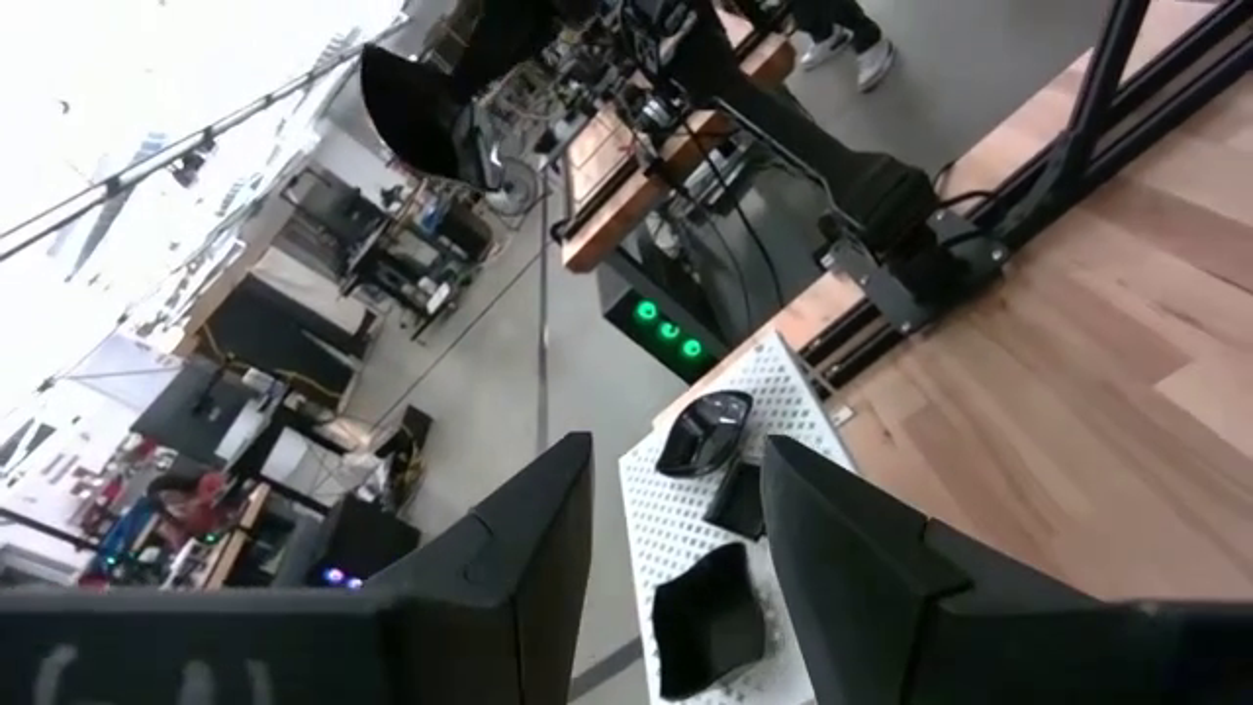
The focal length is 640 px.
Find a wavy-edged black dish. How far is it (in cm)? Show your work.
Location: (707, 431)
Edge pixels: (689, 476), (725, 392)
Span in the image = √((725 − 689)² + (476 − 392)²) = 91 px
Real span ≈ 8.2 cm
Distance from the camera = focal length × real span ÷ span in the image = 640 × 8.2 ÷ 91 = 57.7 cm
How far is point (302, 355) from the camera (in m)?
4.76
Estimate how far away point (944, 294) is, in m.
0.64
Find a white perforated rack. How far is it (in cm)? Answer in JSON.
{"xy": [672, 537], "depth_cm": 55.4}
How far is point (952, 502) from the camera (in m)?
0.54
